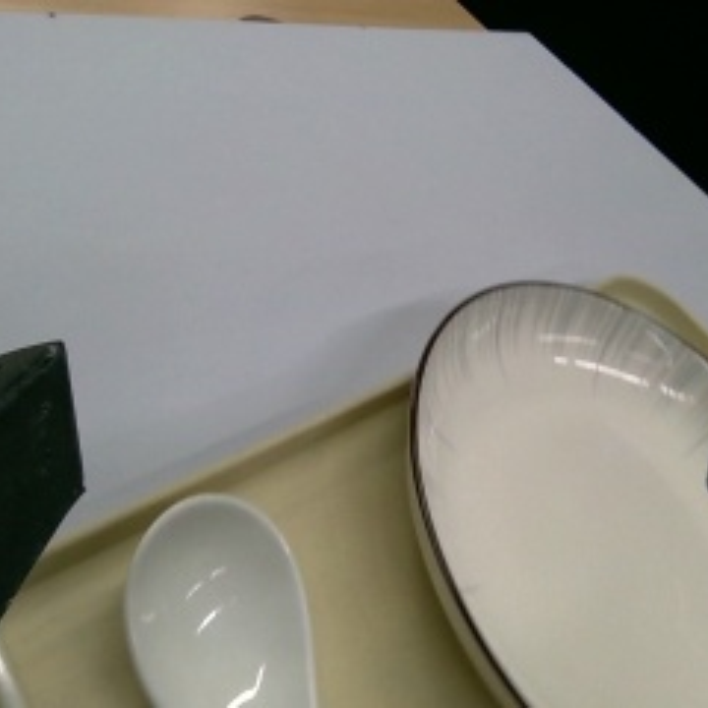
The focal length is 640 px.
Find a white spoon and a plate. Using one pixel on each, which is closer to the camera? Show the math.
White spoon: pixel (216, 620), depth ≈ 14.3 cm
Plate: pixel (618, 488), depth ≈ 24.3 cm
Compare the depths: 14.3 < 24.3
Answer: white spoon
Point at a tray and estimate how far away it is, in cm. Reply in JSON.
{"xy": [352, 455], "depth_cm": 20.1}
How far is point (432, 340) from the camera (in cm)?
20.2
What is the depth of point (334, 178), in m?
0.29
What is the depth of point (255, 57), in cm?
32.6
